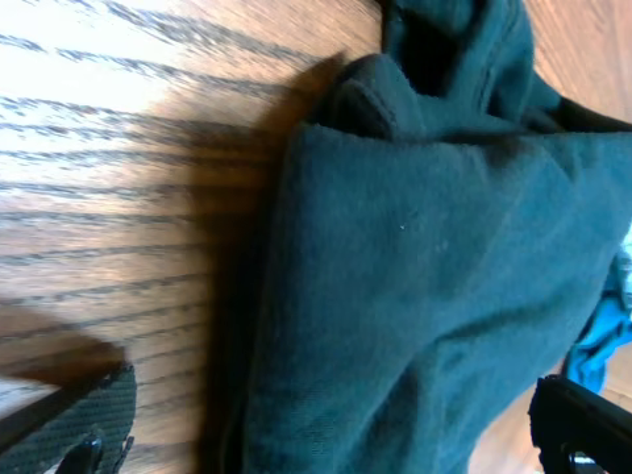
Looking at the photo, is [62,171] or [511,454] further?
[511,454]

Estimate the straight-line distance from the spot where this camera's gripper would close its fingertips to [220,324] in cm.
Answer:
3.5

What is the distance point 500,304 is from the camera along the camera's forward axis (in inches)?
4.86

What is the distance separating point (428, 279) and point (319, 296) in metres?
0.027

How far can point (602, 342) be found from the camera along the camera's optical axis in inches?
23.58

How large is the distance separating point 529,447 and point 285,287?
27.76 inches

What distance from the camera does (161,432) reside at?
0.110m

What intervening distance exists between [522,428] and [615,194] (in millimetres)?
493

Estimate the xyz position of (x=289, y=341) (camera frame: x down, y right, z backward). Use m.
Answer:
(0.019, -0.005, -0.079)

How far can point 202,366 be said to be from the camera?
11.3cm

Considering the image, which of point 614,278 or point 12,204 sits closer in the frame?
point 12,204

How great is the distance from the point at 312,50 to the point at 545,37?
0.156 meters

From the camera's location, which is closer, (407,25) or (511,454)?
(407,25)

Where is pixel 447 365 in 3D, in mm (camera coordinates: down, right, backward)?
(36, 37, -118)

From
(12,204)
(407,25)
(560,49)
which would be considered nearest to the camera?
(12,204)

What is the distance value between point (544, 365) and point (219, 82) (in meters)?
0.148

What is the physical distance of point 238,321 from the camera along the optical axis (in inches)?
4.39

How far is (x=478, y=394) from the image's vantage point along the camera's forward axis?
13.6 cm

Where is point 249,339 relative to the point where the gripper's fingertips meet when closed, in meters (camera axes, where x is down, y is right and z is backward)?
(-0.008, -0.020, -0.015)

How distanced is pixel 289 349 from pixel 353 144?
39 mm

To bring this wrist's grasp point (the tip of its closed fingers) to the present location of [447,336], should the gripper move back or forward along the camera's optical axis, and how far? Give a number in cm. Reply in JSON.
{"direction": "forward", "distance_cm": 2.0}

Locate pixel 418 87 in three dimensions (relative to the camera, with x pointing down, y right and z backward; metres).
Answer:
(-0.044, 0.030, -0.124)

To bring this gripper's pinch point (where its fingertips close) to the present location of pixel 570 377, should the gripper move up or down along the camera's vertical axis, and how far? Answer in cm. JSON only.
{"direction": "down", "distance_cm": 17.9}

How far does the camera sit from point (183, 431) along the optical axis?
0.379 ft

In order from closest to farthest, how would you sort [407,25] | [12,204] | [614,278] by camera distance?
1. [12,204]
2. [407,25]
3. [614,278]

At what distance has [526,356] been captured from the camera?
0.142 meters

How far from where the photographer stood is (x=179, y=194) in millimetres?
93
